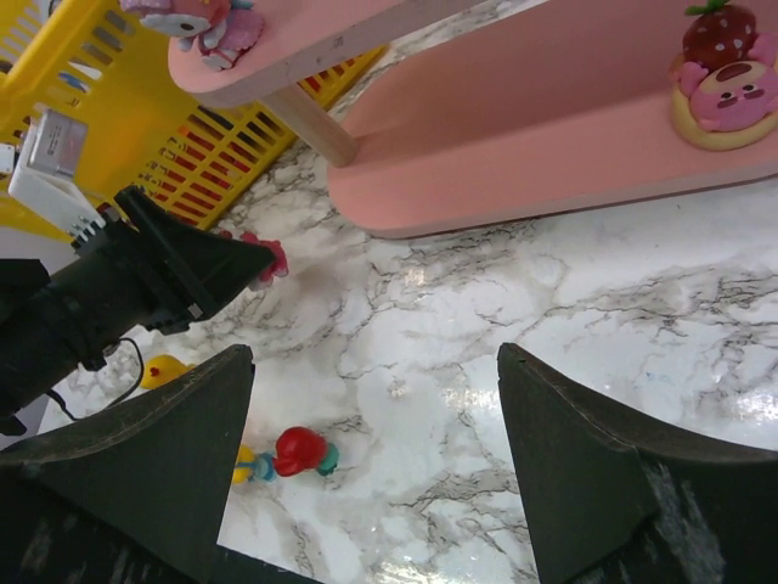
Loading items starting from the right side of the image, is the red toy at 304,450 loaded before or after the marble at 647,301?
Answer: after
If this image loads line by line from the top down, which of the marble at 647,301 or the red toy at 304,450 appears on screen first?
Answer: the marble
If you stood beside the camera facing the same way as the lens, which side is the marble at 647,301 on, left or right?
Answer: right
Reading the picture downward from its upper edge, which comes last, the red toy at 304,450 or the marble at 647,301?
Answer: the red toy
